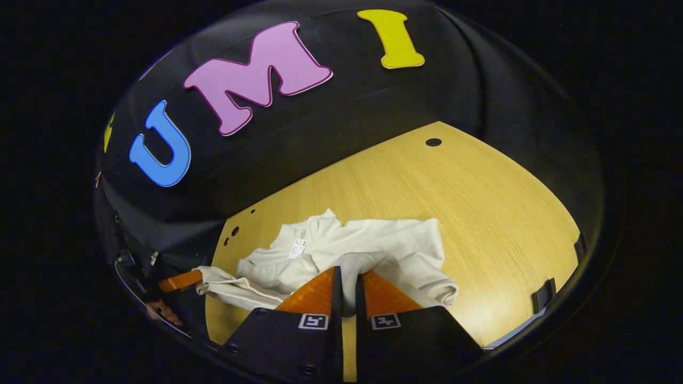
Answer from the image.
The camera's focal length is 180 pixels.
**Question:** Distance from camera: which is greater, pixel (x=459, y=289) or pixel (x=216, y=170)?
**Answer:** Pixel (x=216, y=170).

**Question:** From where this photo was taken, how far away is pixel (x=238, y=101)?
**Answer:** 0.329 meters.

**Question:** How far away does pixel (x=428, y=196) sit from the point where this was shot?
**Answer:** 0.367 meters.

